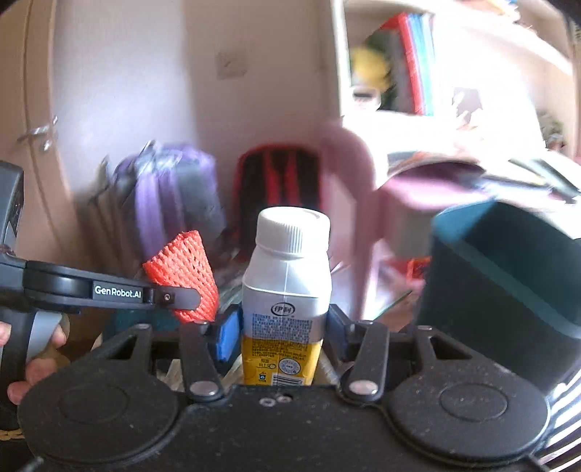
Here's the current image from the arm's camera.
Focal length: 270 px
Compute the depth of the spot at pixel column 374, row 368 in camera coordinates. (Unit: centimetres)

about 6.4 centimeters

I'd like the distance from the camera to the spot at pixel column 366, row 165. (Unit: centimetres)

about 36.6 centimeters

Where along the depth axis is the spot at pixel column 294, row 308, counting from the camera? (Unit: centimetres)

about 11.3 centimeters

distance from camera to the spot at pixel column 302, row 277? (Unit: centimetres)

about 11.0 centimeters

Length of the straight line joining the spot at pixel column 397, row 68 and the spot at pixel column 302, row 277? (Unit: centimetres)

about 69.2 centimeters

